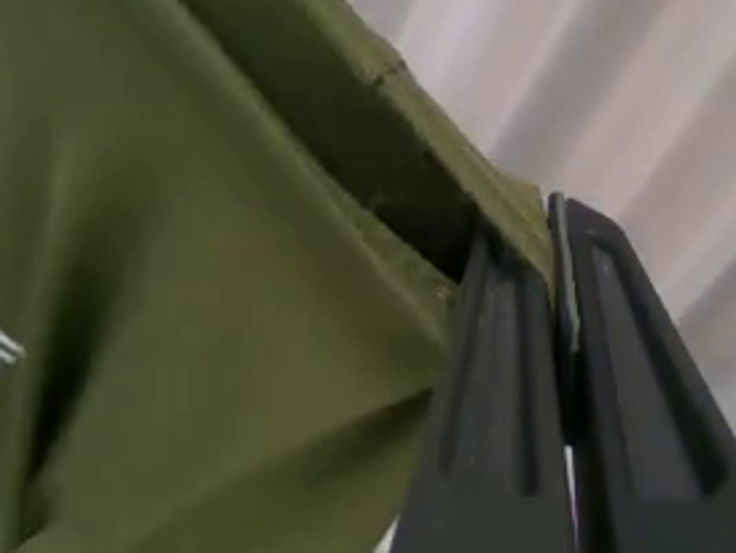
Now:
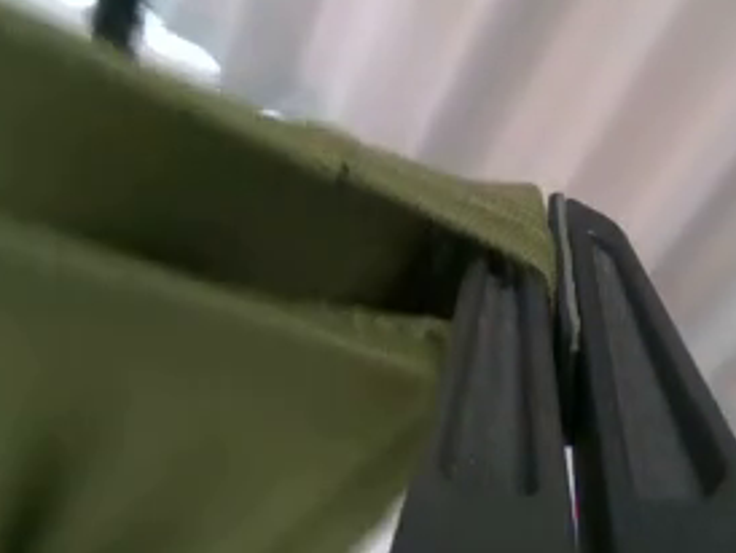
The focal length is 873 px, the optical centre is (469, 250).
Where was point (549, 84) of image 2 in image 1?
[617, 103]
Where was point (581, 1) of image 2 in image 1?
[655, 22]
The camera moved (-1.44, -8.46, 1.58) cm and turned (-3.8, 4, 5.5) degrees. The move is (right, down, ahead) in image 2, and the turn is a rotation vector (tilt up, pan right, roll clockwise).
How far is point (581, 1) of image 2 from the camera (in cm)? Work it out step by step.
Match in image 1: (655, 22)
Lens distortion: small
With the camera's turn undone = (655, 22) rotated by (3.8, -4, -5.5) degrees = (570, -52)
Parallax in y = -52 − 1 = -53 px
Pixels from centre = -52 − 250 = -302 px
Depth = (focal length × move down − pixels from centre × move ahead) ÷ parallax = (873 × (-8.46) − (-302) × 1.58) ÷ (-53) = (-7385.58 − (-477.16)) ÷ (-53) = -6908.42 ÷ (-53) = 130.3 cm
